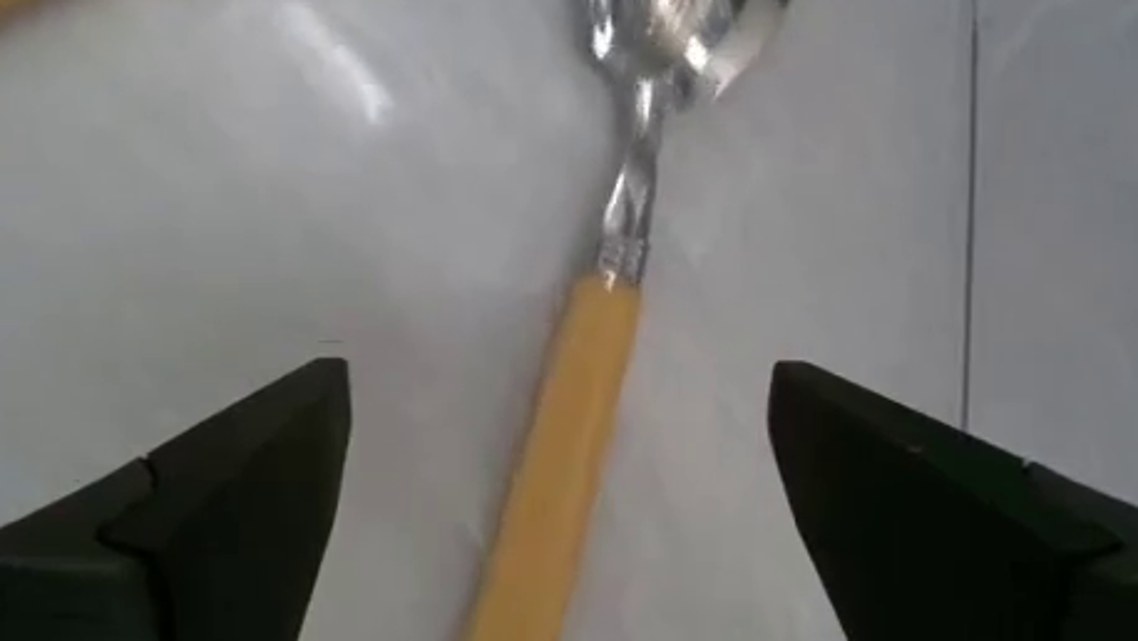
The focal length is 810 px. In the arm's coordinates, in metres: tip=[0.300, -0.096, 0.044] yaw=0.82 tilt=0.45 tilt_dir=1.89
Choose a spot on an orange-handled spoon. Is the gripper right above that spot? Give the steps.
Orange-handled spoon: at (614, 279)
Where the gripper would land: (482, 359)
Offset right in the picture ≈ 0.027 m
Offset up in the picture ≈ 0.015 m
Picture right, in the arm's axes = (cos(yaw), sin(yaw)) = (cos(0.82), sin(0.82)) = (0.682, 0.731)
Picture up, in the arm's axes = (-sin(yaw), cos(yaw)) = (-0.731, 0.682)
Move = offset right × picture right + offset up × picture up = 0.027 × (0.682, 0.731) + 0.015 × (-0.731, 0.682) = (0.007, 0.030) m
New position = tip + move = (0.300, -0.096) + (0.007, 0.030) = (0.307, -0.066) m
Length of the move = √(0.007² + 0.030²) = 0.031 m
Lined up (within 0.02 m)? 0.031 ≥ 0.02, so no
